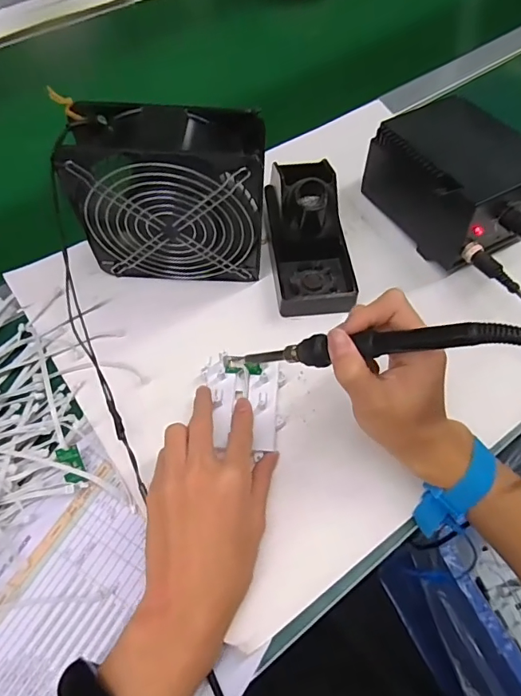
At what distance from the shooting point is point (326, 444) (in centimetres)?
38.7

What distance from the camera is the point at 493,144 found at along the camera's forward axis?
435 millimetres

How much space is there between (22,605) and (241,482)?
17.2cm

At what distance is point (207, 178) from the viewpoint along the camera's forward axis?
345mm

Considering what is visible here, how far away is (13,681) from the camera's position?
11.76 inches

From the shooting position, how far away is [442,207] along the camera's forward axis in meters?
0.43

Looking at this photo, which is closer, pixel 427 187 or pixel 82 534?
pixel 82 534

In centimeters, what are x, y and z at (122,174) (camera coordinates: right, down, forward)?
(-10.0, -12.6, 34.4)

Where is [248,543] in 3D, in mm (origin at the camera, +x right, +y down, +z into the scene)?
(-8, 124, 302)

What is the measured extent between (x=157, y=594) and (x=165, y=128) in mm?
312

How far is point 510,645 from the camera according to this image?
1.478 ft

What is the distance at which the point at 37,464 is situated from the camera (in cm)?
35.0

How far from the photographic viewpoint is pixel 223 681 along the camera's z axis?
297mm

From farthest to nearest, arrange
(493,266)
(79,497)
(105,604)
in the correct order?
(493,266)
(79,497)
(105,604)

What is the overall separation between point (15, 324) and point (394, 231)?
0.38 metres

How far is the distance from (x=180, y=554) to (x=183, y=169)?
26.0 cm

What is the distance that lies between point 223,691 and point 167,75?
1.07 metres

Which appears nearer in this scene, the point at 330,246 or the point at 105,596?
the point at 105,596

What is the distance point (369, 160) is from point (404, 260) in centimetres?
10.9

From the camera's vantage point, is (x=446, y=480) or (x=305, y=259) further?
(x=305, y=259)

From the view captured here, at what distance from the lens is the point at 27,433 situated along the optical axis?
36.0 cm

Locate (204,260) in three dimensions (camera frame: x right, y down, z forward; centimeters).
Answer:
(-5.0, -7.8, 42.1)

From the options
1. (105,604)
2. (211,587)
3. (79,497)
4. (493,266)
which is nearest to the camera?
(211,587)
